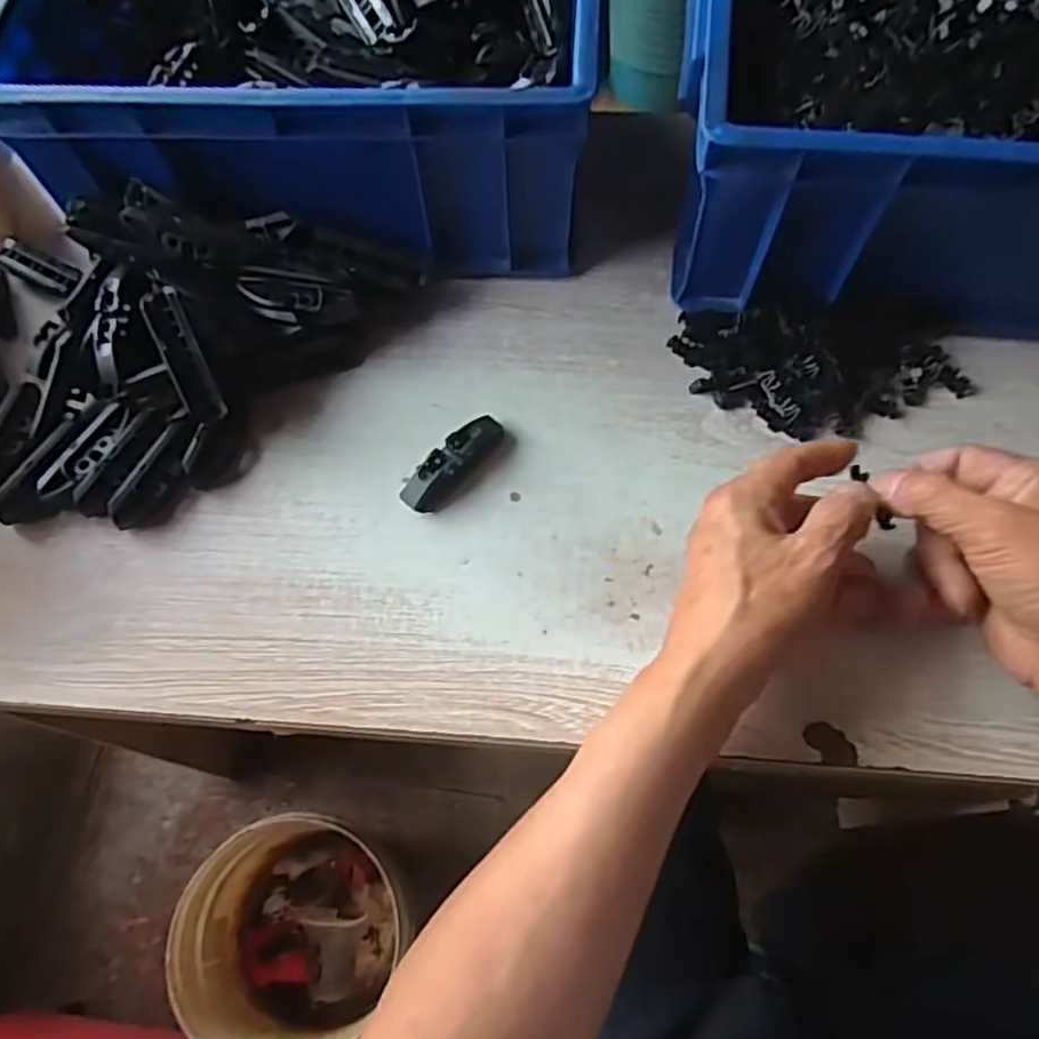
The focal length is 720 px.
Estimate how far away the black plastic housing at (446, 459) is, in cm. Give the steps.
Edge pixels: (495, 419), (408, 508)
Physical size ≈ 7.2 cm
Size in the image = √((495 - 408)² + (508 - 419)²) = 124 px
Depth = focal length · physical size / size in the image = 720 · 7.2 / 124 = 41.8 cm
